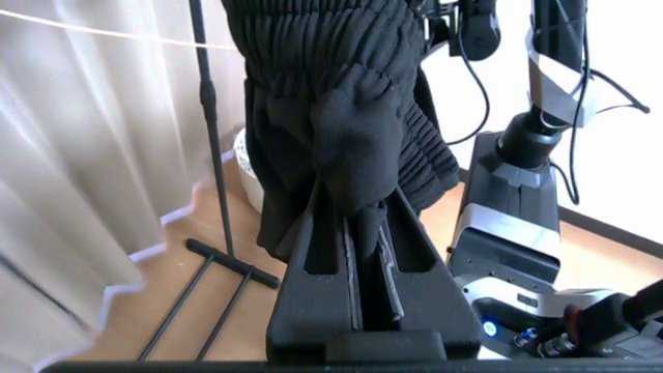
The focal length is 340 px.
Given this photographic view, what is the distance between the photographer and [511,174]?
595 mm

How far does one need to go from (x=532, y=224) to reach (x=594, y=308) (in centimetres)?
19.6

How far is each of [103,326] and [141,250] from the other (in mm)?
270

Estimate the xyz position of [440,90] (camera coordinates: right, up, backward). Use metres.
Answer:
(0.487, 0.412, -1.453)

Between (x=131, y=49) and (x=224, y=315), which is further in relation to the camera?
(x=224, y=315)

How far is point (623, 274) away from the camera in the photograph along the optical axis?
1.435 metres

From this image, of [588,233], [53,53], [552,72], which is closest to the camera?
[552,72]

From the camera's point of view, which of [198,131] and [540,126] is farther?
[198,131]

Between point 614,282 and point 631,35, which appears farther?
point 614,282

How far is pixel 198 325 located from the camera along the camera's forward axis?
1.154m

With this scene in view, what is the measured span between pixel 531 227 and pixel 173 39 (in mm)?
939

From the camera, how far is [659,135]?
119.4cm

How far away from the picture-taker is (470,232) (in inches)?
20.53

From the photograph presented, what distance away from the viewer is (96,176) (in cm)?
88.2

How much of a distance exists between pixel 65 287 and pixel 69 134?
440 mm

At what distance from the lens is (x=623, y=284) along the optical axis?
1404mm

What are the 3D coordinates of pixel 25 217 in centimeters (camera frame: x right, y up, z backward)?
(-64.1, -6.6, -71.4)

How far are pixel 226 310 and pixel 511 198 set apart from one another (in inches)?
39.55

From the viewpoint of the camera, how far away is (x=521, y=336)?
1.420 ft

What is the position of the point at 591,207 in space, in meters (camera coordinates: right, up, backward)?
(1.172, -0.096, -1.489)

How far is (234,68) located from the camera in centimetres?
123.8

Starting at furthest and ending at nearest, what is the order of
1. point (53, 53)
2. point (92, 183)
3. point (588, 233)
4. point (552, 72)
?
1. point (588, 233)
2. point (92, 183)
3. point (53, 53)
4. point (552, 72)

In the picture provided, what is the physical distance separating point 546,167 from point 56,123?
3.206 ft
